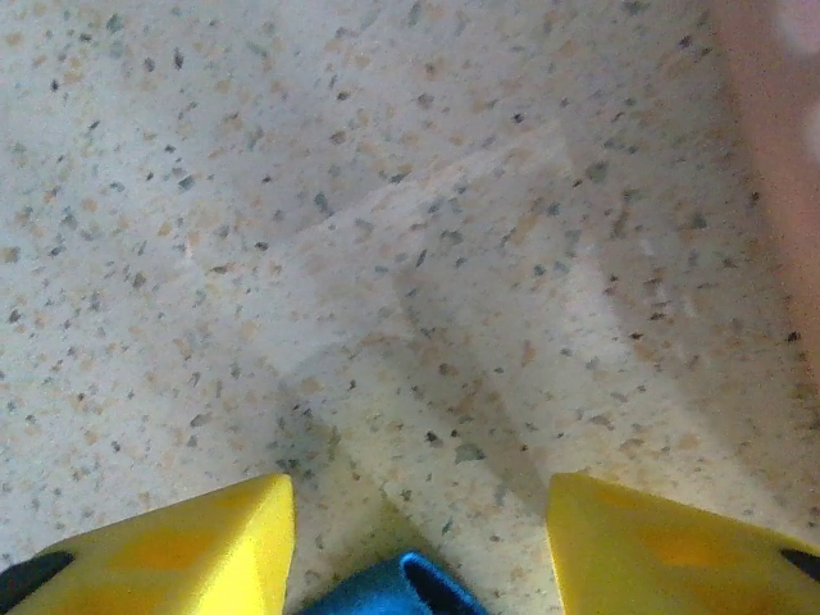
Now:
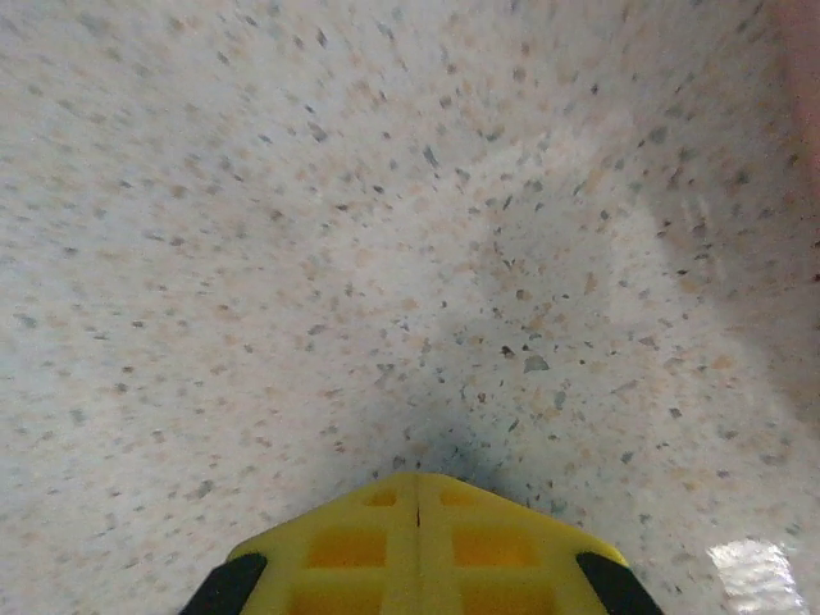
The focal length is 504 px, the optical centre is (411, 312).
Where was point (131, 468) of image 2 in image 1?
out of view
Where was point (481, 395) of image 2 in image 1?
[405, 492]
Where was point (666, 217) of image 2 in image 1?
[613, 270]
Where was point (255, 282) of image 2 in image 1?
[118, 364]
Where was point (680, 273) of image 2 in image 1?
[634, 337]
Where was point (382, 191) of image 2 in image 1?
[267, 248]
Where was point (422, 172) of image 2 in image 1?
[314, 224]
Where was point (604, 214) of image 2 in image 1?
[538, 269]
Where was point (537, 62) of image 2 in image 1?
[446, 85]
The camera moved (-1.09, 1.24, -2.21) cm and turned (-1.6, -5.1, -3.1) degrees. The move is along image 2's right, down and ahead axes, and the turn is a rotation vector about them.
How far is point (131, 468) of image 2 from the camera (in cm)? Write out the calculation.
In image 1: out of view, so can't triangulate
Depth by eye ≈ 15.0 cm
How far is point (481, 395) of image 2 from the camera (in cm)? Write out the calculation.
In image 1: (405, 492)
Lens distortion: small
Without the rotation = (405, 492) rotated by (1.6, 5.1, 3.1) degrees = (440, 477)
Disparity in y = 477 - 395 = 82 px
Pixels from centre = 477 - 312 = 165 px
Depth = (focal length · move down - pixels from centre · move ahead) / disparity = (504 · 1.24 - 165 · (-2.21)) / 82 = (624.96 - (-364.65)) / 82 = 989.61 / 82 = 12.1 cm
